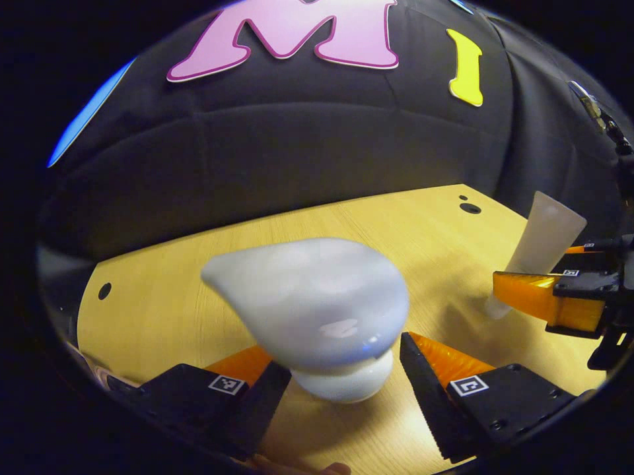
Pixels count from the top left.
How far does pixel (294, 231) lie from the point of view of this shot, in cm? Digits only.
36.8
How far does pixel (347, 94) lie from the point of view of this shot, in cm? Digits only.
26.4
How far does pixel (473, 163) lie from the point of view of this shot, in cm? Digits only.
46.0
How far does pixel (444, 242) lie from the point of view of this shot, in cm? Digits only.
31.2
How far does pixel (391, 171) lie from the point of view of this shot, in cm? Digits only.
40.9
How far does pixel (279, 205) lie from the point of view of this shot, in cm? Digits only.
39.3
